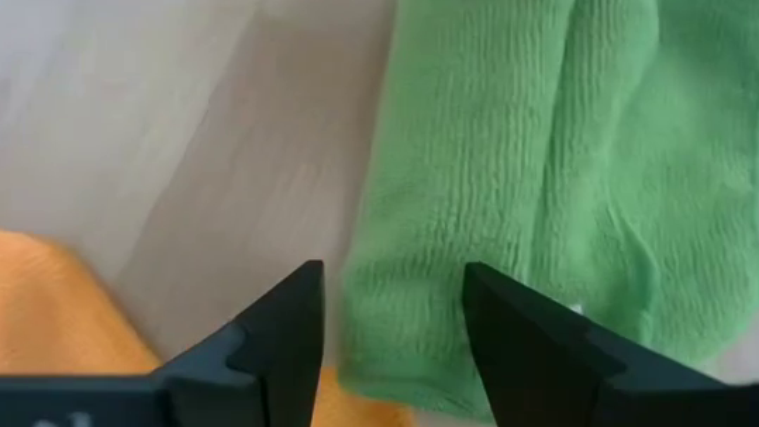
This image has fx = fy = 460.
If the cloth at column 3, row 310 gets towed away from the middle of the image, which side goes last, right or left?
right
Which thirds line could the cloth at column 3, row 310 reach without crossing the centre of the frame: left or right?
left
